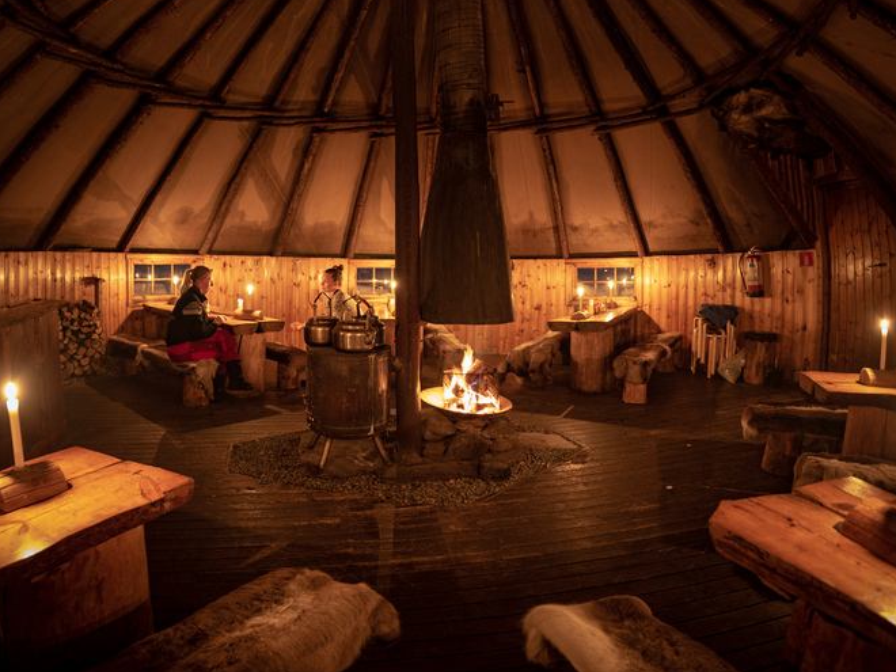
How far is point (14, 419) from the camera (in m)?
2.332
